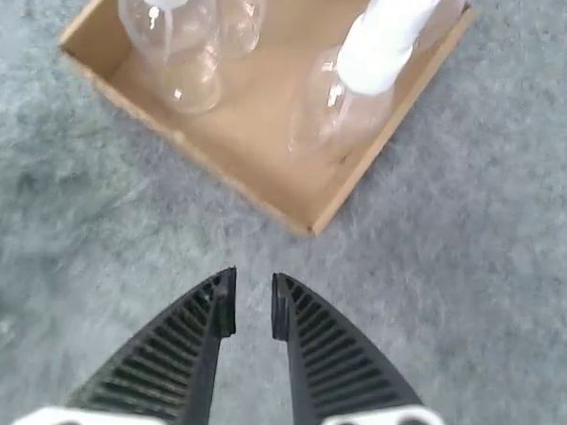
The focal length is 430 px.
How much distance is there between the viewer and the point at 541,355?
0.274 m

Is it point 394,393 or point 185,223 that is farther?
point 185,223

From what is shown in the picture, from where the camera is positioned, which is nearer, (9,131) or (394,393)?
(394,393)

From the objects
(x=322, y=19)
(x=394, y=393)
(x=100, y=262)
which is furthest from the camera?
(x=322, y=19)

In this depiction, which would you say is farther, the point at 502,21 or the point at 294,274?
the point at 502,21

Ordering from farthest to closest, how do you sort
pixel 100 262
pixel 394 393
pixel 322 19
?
pixel 322 19 → pixel 100 262 → pixel 394 393

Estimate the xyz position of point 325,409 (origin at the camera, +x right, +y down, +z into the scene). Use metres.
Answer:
(0.008, 0.038, 0.083)

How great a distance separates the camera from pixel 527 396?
0.272 meters

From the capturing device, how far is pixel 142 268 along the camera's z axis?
9.87 inches

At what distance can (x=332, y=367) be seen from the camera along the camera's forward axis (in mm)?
93

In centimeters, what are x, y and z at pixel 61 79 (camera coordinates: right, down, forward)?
(-14.4, -8.6, 28.0)

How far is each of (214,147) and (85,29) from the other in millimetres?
98

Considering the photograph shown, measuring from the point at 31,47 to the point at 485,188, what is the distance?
0.318 m

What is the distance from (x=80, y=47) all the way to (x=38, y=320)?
153 millimetres

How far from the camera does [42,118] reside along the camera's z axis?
10.78 inches

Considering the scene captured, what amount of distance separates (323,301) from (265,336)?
149 mm

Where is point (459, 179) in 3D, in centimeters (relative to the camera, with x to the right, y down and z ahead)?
(12.2, -2.3, 29.6)

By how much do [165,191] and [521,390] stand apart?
0.257m

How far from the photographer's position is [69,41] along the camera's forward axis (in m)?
0.223

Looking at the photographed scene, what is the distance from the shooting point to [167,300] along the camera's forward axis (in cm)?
25.1

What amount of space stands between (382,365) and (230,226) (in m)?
0.177

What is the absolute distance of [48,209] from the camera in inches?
9.90

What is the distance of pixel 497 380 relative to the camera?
27.0 centimetres
